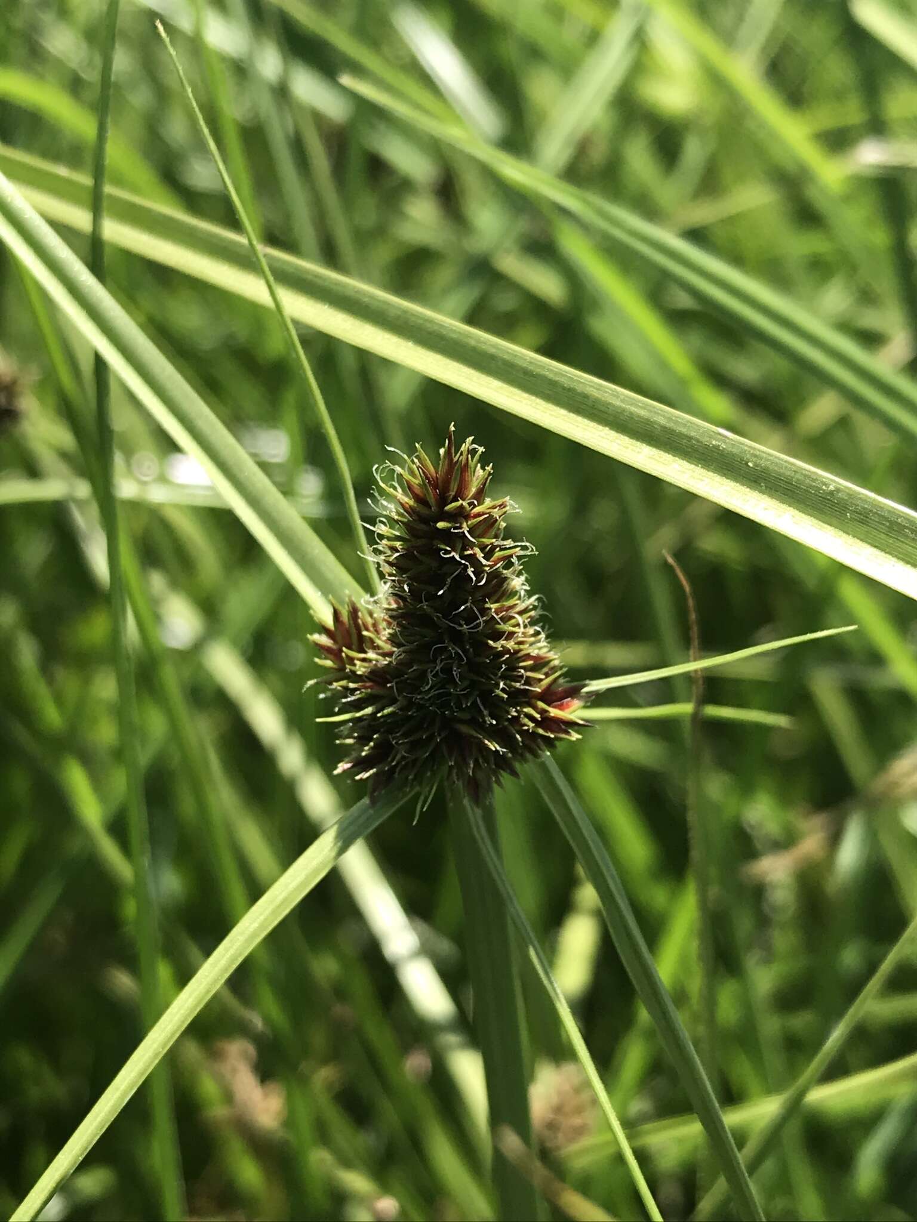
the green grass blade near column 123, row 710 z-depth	0.08 m
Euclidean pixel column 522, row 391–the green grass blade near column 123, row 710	0.03 m
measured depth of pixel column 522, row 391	0.07 m
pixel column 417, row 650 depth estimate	0.07 m
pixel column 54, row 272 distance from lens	0.07 m
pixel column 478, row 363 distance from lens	0.07 m
